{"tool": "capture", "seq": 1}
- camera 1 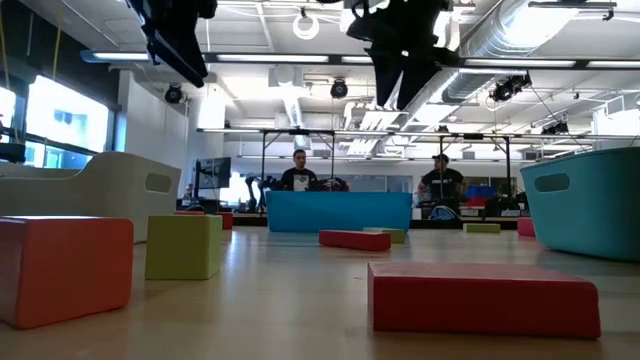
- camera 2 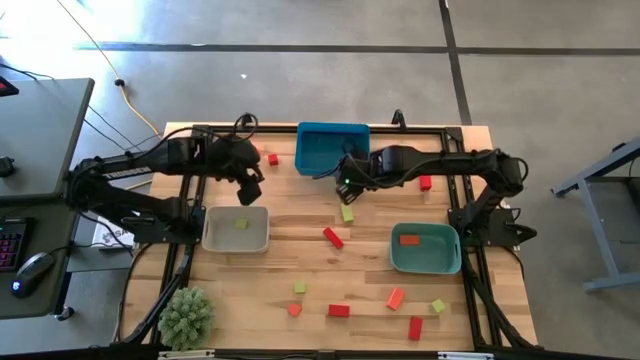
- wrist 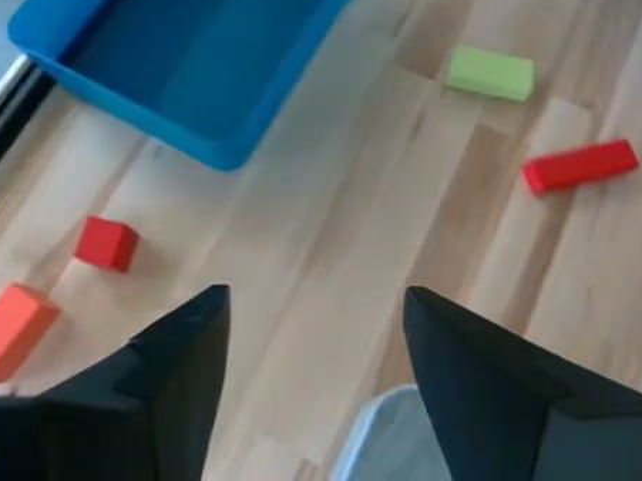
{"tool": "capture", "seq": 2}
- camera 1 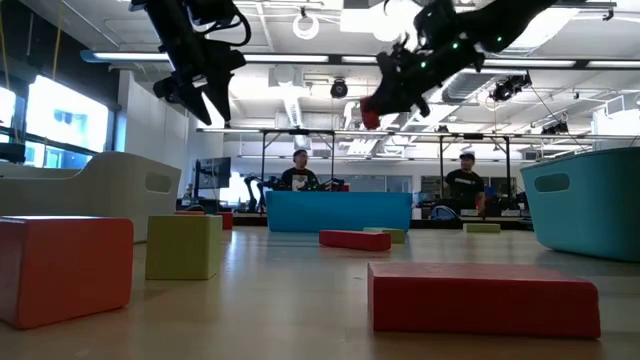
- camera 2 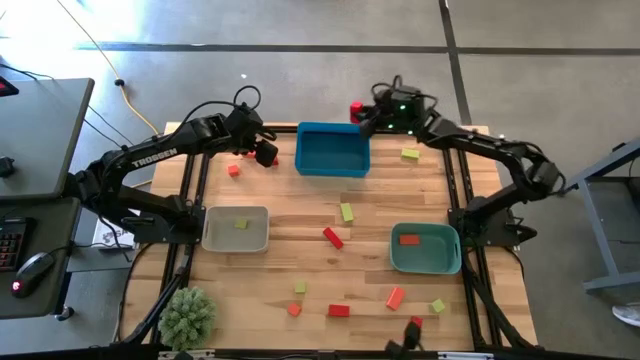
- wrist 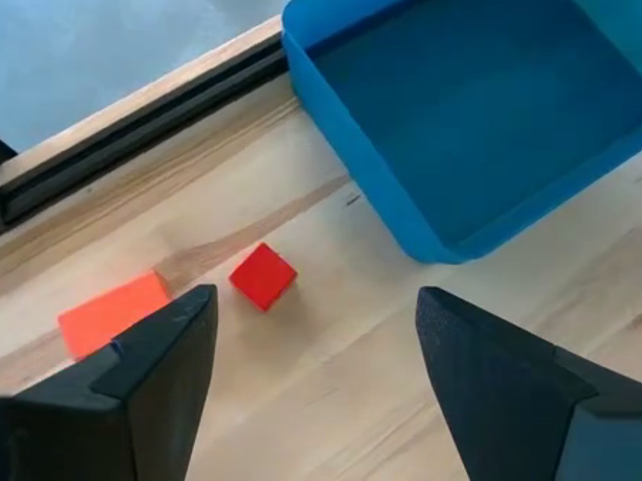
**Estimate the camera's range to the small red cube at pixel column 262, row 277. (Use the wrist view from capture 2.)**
26.8 cm

